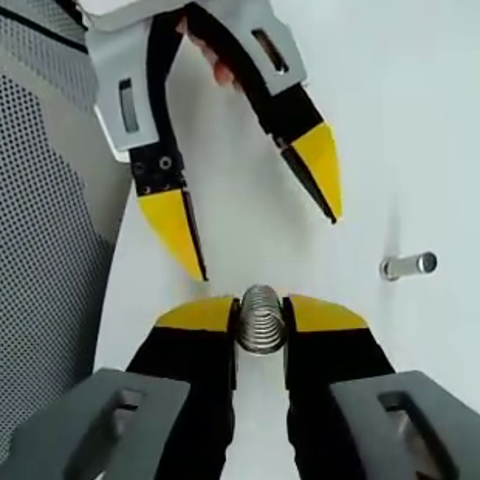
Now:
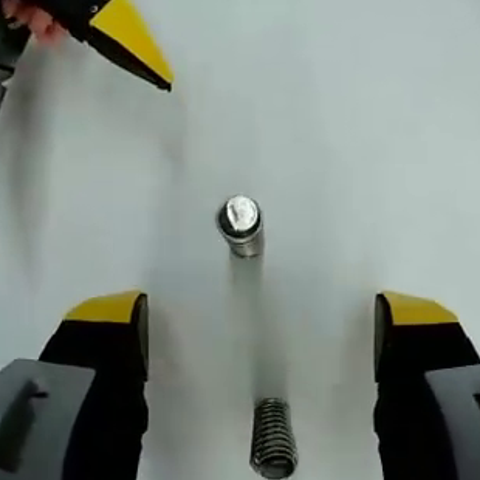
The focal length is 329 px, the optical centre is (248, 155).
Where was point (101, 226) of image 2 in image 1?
[277, 253]
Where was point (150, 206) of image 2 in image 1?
[322, 242]
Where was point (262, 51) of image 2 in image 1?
[409, 124]
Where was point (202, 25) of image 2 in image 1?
[361, 85]
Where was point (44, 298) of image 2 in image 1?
hidden
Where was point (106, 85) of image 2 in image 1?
hidden
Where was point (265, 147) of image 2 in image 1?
[408, 208]
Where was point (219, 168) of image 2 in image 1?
[375, 219]
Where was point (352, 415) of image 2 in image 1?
hidden
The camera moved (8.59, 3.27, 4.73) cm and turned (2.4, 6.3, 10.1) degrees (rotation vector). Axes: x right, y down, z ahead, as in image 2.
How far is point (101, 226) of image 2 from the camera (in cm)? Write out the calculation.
Same point in image 1: (277, 253)
Lens distortion: too large to triangulate
Depth by eye ≈ 15.8 cm
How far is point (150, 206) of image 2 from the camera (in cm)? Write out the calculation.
Same point in image 1: (322, 242)
Lens distortion: small
Without the rotation = (322, 242) rotated by (-2.4, -6.3, -10.1) degrees = (301, 244)
Shift in x = 301 - 150 = 151 px
Pixels from centre = 301 - 248 = 53 px
Depth = (focal length × move right - pixels from centre × move ahead) / shift = (329 × 8.59 - 53 × 4.73) / 151 = (2826.11 - 250.69) / 151 = 2575.42 / 151 = 17.1 cm
